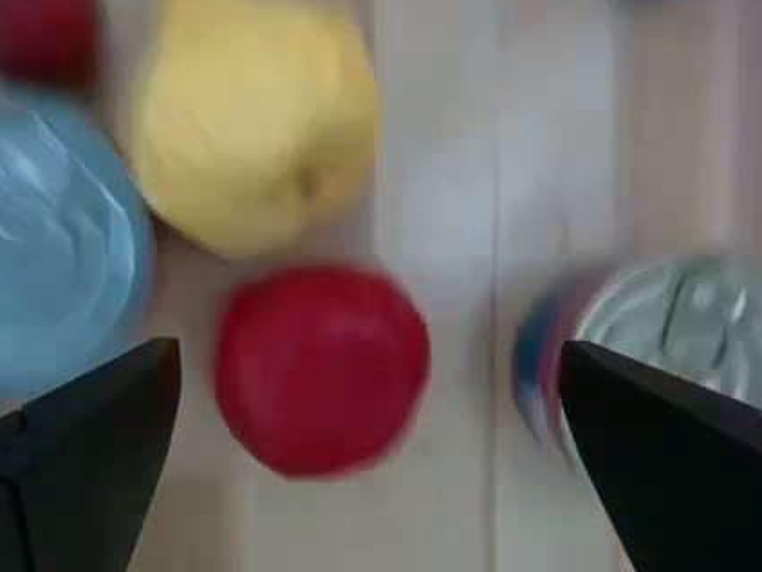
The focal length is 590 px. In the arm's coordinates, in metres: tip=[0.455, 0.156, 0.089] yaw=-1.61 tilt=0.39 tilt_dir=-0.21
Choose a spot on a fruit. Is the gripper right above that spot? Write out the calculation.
Fruit: pixel (322, 354)
Spot straight below the gripper: (344, 339)
Gap right in the image ≈ -0.006 m
Gap up in the image ≈ -0.004 m
Image right, in the arm's axes = (cos(yaw), sin(yaw)) = (cos(-1.61), sin(-1.61)) = (-0.039, -0.999)
Image up, in the arm's axes = (-sin(yaw), cos(yaw)) = (0.999, -0.039)
Move = gap right · image right + gap up · image up = -0.006 · (-0.039, -0.999) + (-0.004) · (0.999, -0.039) = (-0.004, 0.006) m
Target = tip + move = (0.455, 0.156) + (-0.004, 0.006) = (0.451, 0.162) m
Length of the move = √((-0.004)² + 0.006²) = 0.007 m
Lined up (within 0.02 m)? 0.007 < 0.02, so yes
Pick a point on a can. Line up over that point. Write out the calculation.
Can: pixel (703, 314)
Spot straight below the gripper: (344, 339)
Gap right in the image ≈ 0.110 m
Gap up in the image ≈ 0.005 m
Image right, in the arm's axes = (cos(yaw), sin(yaw)) = (cos(-1.61), sin(-1.61)) = (-0.039, -0.999)
Image up, in the arm's axes = (-sin(yaw), cos(yaw)) = (0.999, -0.039)
Move = gap right · image right + gap up · image up = 0.110 · (-0.039, -0.999) + 0.005 · (0.999, -0.039) = (0.001, -0.110) m
Target = tip + move = (0.455, 0.156) + (0.001, -0.110) = (0.456, 0.046) m
Length of the move = √(0.001² + (-0.110)²) = 0.110 m
Lined up before the move (within 0.02 m)? 0.110 ≥ 0.02, so no
